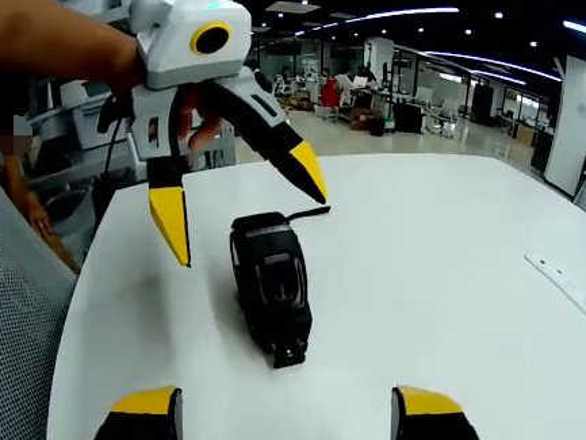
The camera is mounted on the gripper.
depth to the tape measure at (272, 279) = 18 centimeters
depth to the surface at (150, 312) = 23 centimeters
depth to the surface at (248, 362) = 19 centimeters
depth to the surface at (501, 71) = 438 centimeters
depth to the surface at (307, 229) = 36 centimeters
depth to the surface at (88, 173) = 83 centimeters
